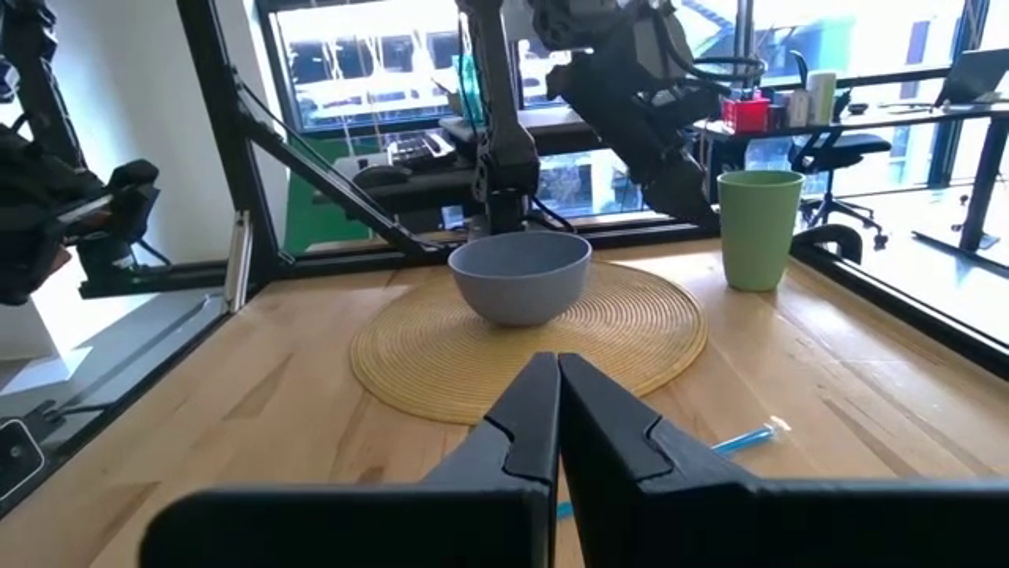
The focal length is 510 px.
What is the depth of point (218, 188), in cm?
305.6
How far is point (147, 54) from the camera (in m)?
2.754
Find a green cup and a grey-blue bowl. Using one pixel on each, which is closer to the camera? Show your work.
Green cup: pixel (759, 194), depth ~ 52.2 cm
Grey-blue bowl: pixel (533, 283), depth ~ 46.2 cm
Depths: 46.2 < 52.2
Closer to the camera: grey-blue bowl
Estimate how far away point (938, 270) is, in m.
2.677
